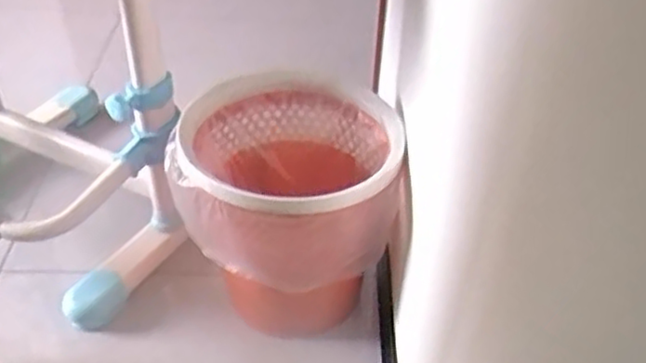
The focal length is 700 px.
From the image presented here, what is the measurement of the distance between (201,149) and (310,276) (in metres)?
0.203

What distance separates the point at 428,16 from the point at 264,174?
331 millimetres

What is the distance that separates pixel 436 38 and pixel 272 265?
0.321m

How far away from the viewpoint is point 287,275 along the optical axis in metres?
0.843

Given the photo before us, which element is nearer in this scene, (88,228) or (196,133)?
(196,133)

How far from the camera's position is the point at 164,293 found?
1.032 meters

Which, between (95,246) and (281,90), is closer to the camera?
(281,90)

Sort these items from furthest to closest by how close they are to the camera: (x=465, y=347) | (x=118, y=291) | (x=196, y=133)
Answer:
(x=118, y=291)
(x=196, y=133)
(x=465, y=347)

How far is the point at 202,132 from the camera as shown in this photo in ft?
2.863

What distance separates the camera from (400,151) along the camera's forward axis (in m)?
0.831

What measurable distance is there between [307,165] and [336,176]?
0.138 ft

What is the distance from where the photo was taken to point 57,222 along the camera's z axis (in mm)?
964

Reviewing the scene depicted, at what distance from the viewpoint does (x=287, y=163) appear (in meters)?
0.961

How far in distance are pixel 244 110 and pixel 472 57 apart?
38.6 centimetres

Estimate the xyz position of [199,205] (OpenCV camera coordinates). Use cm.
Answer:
(-13.9, 2.8, 81.9)

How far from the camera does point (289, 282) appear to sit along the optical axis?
0.852 meters

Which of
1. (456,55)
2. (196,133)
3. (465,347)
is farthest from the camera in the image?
(196,133)

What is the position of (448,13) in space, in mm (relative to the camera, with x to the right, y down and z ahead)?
(122, -163, 683)

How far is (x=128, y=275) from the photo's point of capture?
103.8 cm

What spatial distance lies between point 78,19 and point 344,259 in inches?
59.30

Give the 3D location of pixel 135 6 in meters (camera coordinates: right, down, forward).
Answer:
(-0.212, -0.199, 0.843)

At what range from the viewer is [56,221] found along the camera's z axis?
3.159 ft

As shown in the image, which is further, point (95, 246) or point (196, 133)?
point (95, 246)
